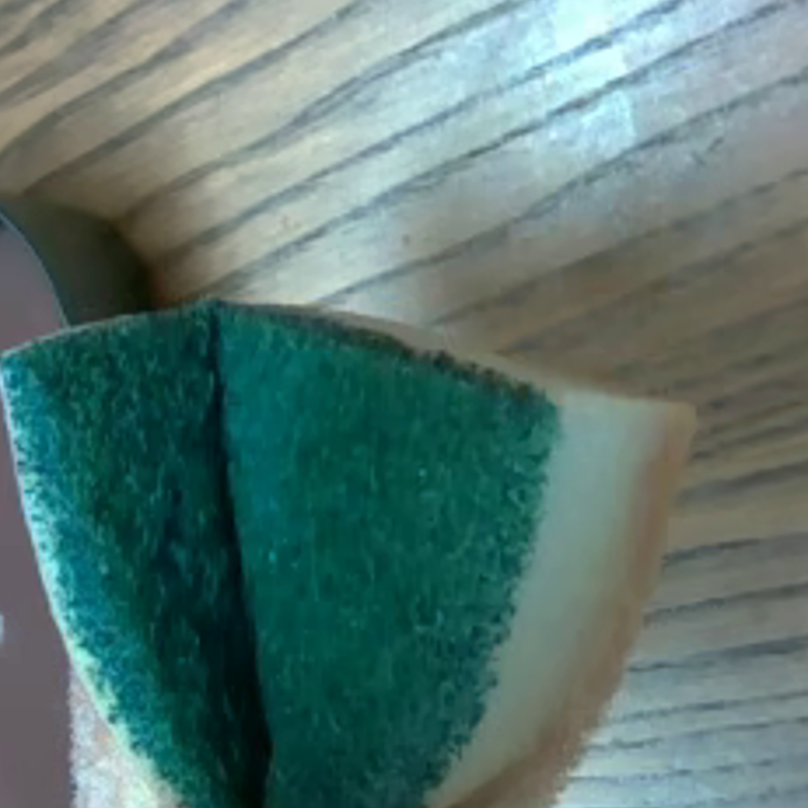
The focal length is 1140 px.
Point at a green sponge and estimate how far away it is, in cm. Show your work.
Pixel: (281, 463)
Endpoints: (68, 632), (546, 526)
Size in the image = √((546 - 68)² + (632 - 526)²) = 490 px
True size ≈ 3.9 cm
Depth = focal length · true size / size in the image = 1140 · 3.9 / 490 = 9.1 cm
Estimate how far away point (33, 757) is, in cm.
23.4
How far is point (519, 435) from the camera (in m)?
0.091
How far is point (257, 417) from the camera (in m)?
0.084
